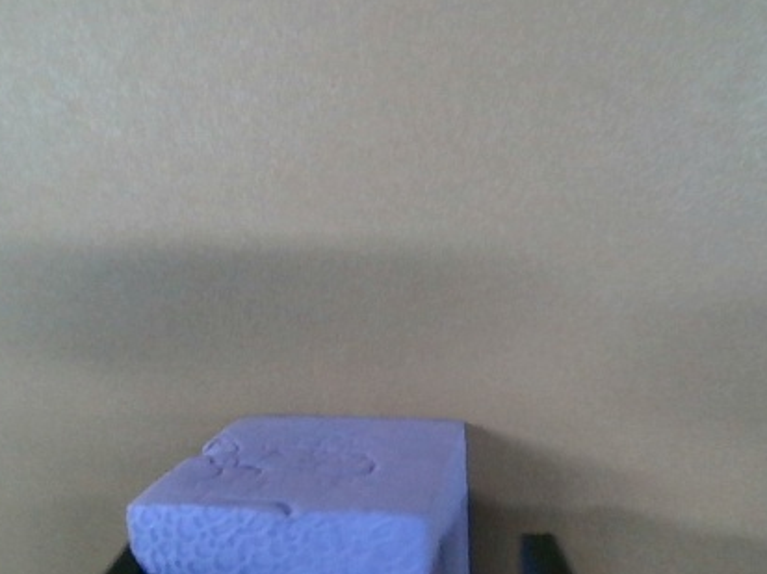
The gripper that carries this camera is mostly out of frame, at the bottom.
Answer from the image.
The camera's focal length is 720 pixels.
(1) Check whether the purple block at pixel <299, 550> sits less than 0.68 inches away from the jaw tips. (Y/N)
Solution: N
